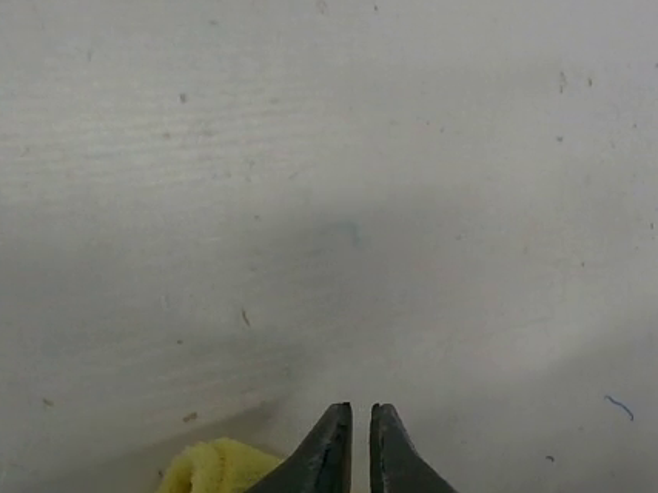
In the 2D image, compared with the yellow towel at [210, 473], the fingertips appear higher.
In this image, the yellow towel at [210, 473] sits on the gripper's left.
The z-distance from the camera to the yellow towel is 14.7cm.
